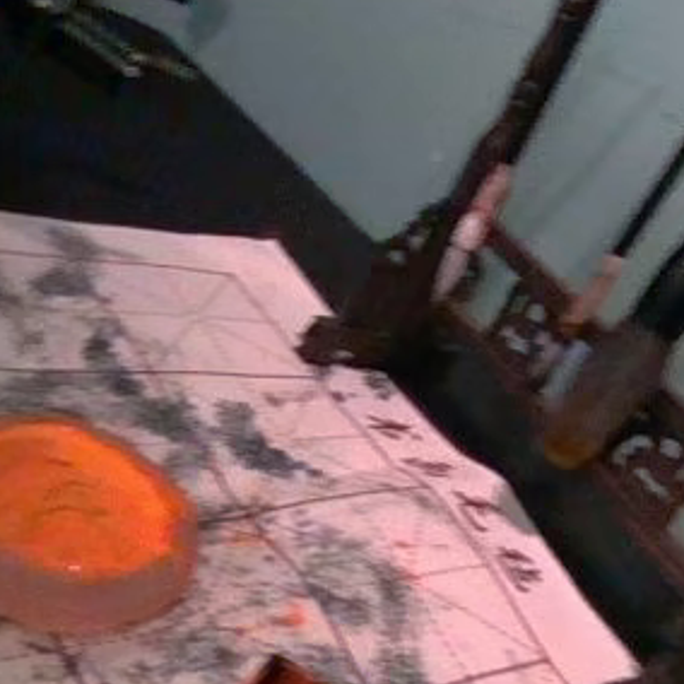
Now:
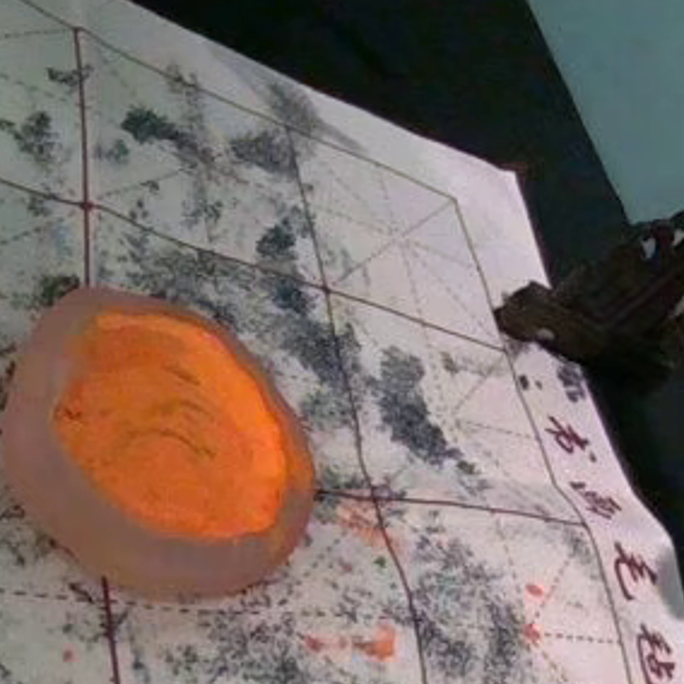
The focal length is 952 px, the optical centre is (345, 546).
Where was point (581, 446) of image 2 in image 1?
[403, 431]
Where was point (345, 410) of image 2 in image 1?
[200, 457]
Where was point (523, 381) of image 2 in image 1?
[339, 396]
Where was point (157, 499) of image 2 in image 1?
[74, 557]
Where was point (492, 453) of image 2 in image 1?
[332, 456]
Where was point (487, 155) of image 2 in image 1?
[246, 232]
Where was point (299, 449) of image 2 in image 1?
[174, 494]
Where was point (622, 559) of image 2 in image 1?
[467, 503]
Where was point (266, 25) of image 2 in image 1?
[25, 184]
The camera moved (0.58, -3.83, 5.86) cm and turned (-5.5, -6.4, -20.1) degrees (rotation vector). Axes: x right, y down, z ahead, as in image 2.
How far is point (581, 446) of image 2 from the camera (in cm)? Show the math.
In image 1: (403, 431)
Lens distortion: small
Without the rotation = (403, 431) rotated by (5.5, 6.4, 20.1) degrees = (564, 383)
Parallax in y = 383 - 446 = -63 px
Pixels from centre = 383 - 546 = -163 px
Depth = (focal length * move down - pixels from centre * move ahead) / parallax = (952 * (-3.83) - (-163) * 5.86) / (-63) = (-3646.16 - (-955.18)) / (-63) = -2690.98 / (-63) = 42.7 cm
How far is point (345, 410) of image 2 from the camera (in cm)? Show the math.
In image 1: (200, 457)
Lens distortion: small
Without the rotation = (200, 457) rotated by (5.5, 6.4, 20.1) degrees = (359, 340)
Parallax in y = 340 - 410 = -70 px
Pixels from centre = 340 - 546 = -206 px
Depth = (focal length * move down - pixels from centre * move ahead) / parallax = (952 * (-3.83) - (-206) * 5.86) / (-70) = (-3646.16 - (-1207.16)) / (-70) = -2439 / (-70) = 34.8 cm
